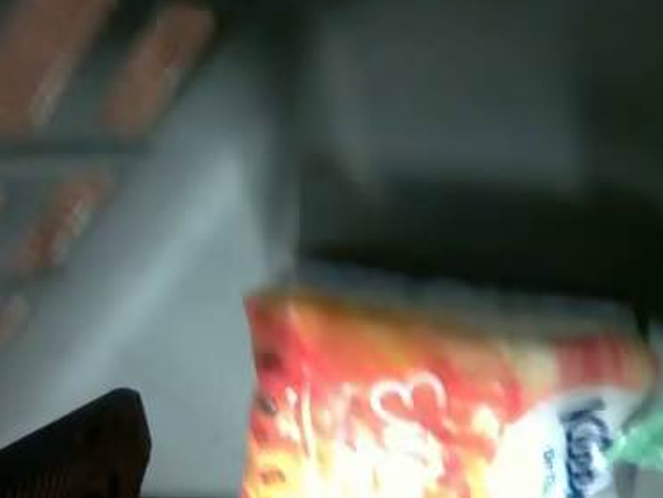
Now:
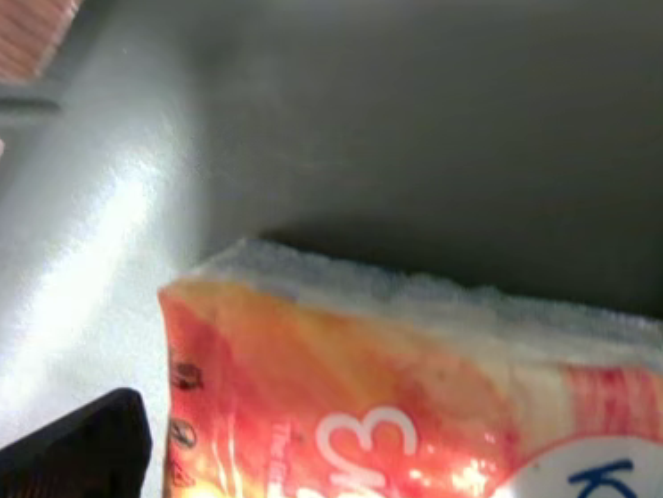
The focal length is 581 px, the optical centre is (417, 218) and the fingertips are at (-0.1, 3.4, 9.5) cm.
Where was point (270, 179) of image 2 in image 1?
[325, 209]
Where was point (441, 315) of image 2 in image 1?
[457, 306]
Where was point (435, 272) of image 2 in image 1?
[450, 275]
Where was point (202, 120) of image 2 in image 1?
[278, 156]
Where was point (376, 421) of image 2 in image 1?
[415, 385]
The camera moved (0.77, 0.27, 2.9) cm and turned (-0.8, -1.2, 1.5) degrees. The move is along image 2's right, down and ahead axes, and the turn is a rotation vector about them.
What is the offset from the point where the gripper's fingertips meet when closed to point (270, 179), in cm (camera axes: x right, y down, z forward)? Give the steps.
Match in image 1: (325, 209)
Lens distortion: small
Corrected for the turn = (325, 209) rotated by (0.8, 1.2, -1.5) degrees = (337, 203)
Disparity in x = 337 − 270 = 67 px
Pixels from centre = 337 − 417 = -80 px
Depth = (focal length × move right − pixels from centre × move ahead) / disparity = (581 × 0.77 − (-80) × 2.9) / 67 = (447.37 − (-232)) / 67 = 679.37 / 67 = 10.1 cm
Right of the camera = (x − centre x) × depth / focal length = (270 − 417) × 10.1 / 581 = -2.6 cm
Down from the camera = (y − centre y) × depth / focal length = (179 − 218) × 10.1 / 581 = -0.7 cm
From the fingertips = (right, down, depth) − fingertips = (-2.6, -0.7, 10.1) − (-0.1, 3.4, 9.5) = (-2.5, -4.1, 0.6) cm
Would the fingertips close on that exact spot? no
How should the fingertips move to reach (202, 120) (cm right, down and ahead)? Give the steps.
Match in image 1: (278, 156)
Lens distortion: small
Corrected for the turn = (278, 156) rotated by (0.8, 1.2, -1.5) degrees = (289, 152)
Disparity in x = 289 − 202 = 87 px
Pixels from centre = 289 − 417 = -128 px
Depth = (focal length × move right − pixels from centre × move ahead) / disparity = (581 × 0.77 − (-128) × 2.9) / 87 = (447.37 − (-371.2)) / 87 = 818.57 / 87 = 9.4 cm
Right of the camera = (x − centre x) × depth / focal length = (202 − 417) × 9.4 / 581 = -3.5 cm
Down from the camera = (y − centre y) × depth / focal length = (120 − 218) × 9.4 / 581 = -1.6 cm
From the fingertips = (right, down, depth) − fingertips = (-3.5, -1.6, 9.4) − (-0.1, 3.4, 9.5) = (-3.4, -5.0, -0.1) cm
Would the fingertips close on that exact spot? no
